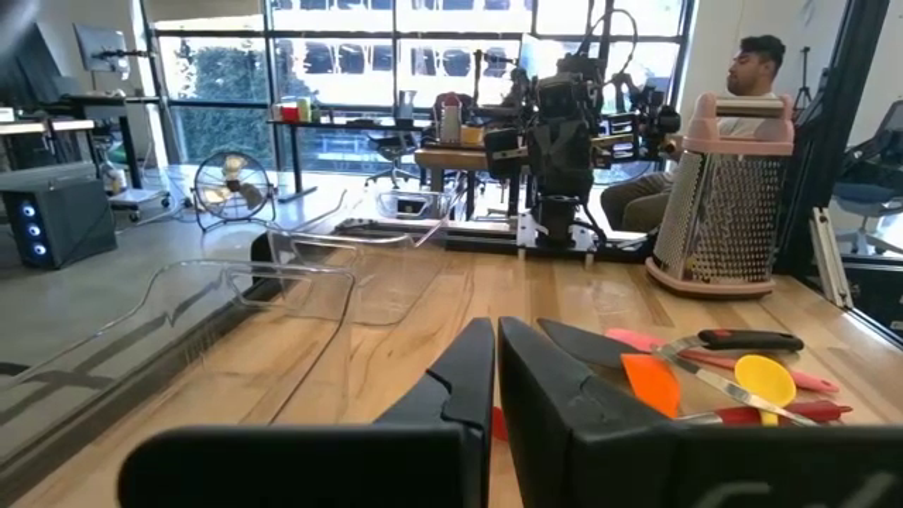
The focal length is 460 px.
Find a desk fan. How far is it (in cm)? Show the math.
Position in the image: (233, 191)
Edges: (194, 194), (269, 184)
Size in the image = sqrt((269 - 194)^2 + (194 - 184)^2) = 76 px
Physical size: about 66.8 cm
Depth = focal length * physical size / size in the image = 460 * 66.8 / 76 = 404.3 cm
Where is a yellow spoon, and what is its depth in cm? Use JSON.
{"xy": [764, 376], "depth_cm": 38.3}
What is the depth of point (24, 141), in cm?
338.7
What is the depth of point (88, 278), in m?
2.939
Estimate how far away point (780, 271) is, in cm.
70.9
